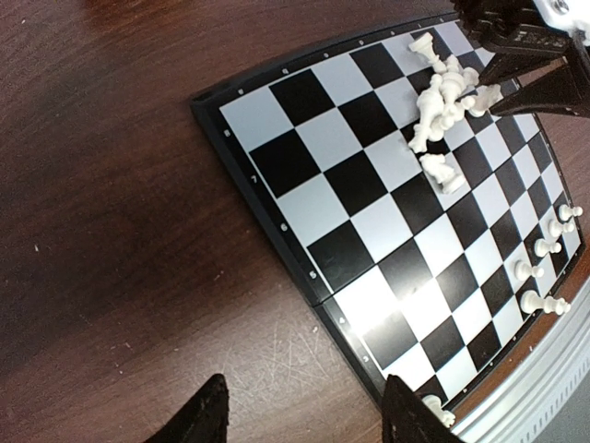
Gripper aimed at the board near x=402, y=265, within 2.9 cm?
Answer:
no
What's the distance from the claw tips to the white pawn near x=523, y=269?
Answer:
around 21.0 cm
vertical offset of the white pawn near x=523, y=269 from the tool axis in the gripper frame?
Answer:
down by 2.7 cm
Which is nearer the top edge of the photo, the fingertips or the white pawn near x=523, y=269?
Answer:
the white pawn near x=523, y=269
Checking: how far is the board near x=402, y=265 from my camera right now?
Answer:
around 18.8 cm
